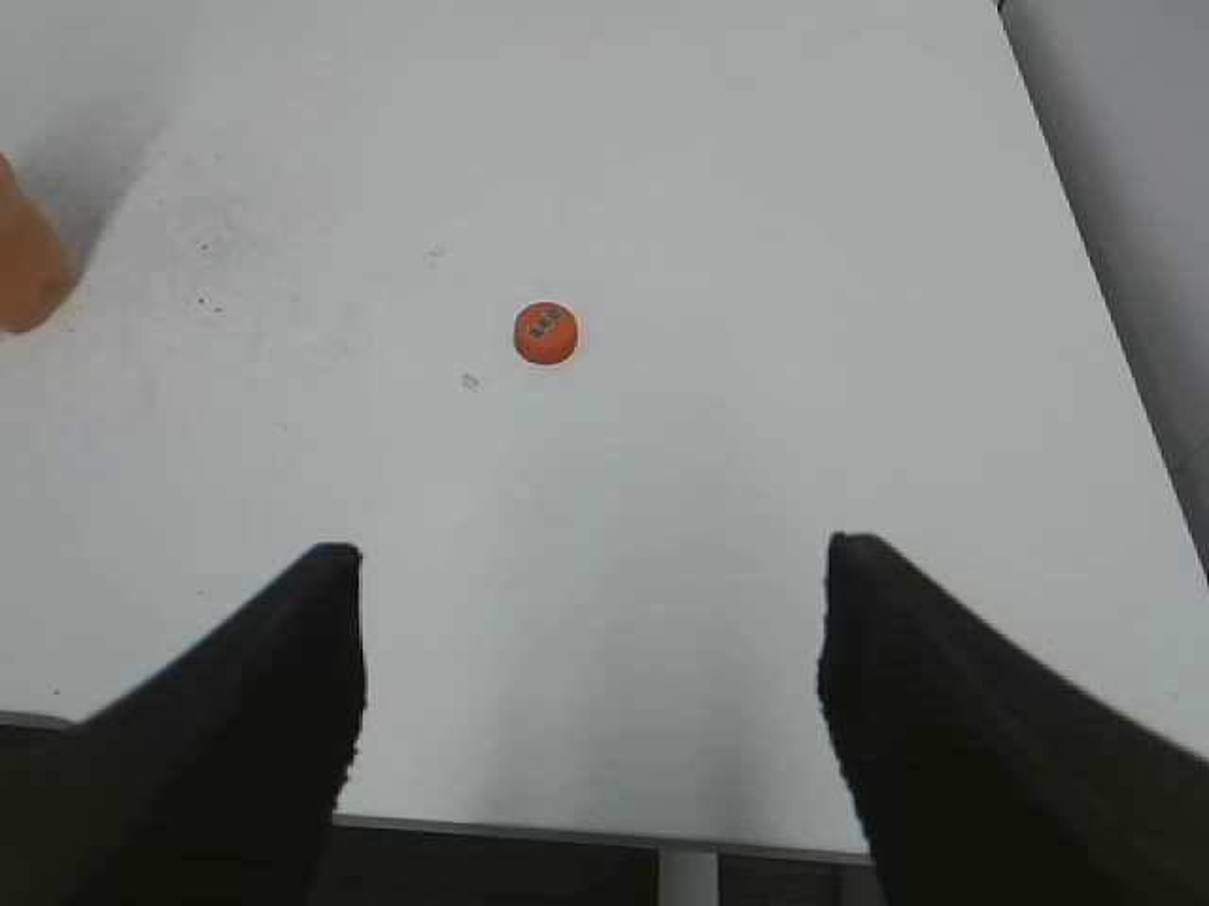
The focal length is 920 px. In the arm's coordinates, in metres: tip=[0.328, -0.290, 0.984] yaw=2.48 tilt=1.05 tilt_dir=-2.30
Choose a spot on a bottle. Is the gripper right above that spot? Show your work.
Bottle: pixel (34, 272)
Where the gripper would land: (510, 895)
Gap right in the image ~ -0.211 m
Gap up in the image ~ 0.239 m
Image right, in the arm's axes = (cos(yaw), sin(yaw)) = (cos(2.48), sin(2.48)) = (-0.789, 0.614)
Image up, in the arm's axes = (-sin(yaw), cos(yaw)) = (-0.614, -0.789)
Move = gap right * image right + gap up * image up = -0.211 * (-0.789, 0.614) + 0.239 * (-0.614, -0.789) = (0.020, -0.318) m
Goal = tip + move = (0.328, -0.290) + (0.020, -0.318) = (0.348, -0.608) m
Length of the move = sqrt(0.020**2 + (-0.318)**2) = 0.319 m
Lined up (within 0.02 m)? 0.319 >= 0.02, so no
